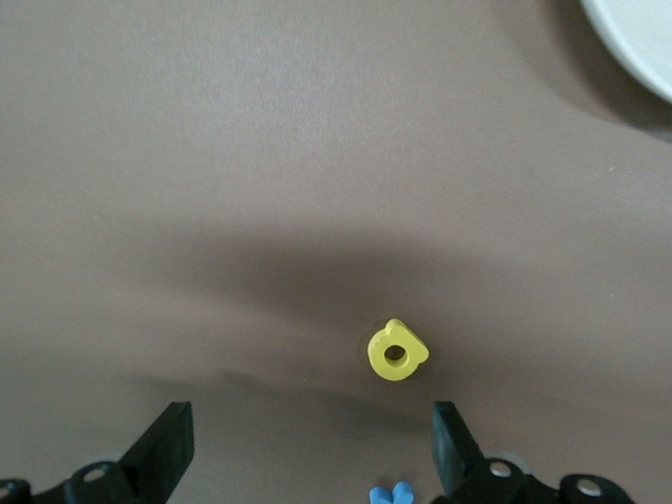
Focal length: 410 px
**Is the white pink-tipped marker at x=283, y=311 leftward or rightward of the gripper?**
I don't see the white pink-tipped marker anywhere in the frame.

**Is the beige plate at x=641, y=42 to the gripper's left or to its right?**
right

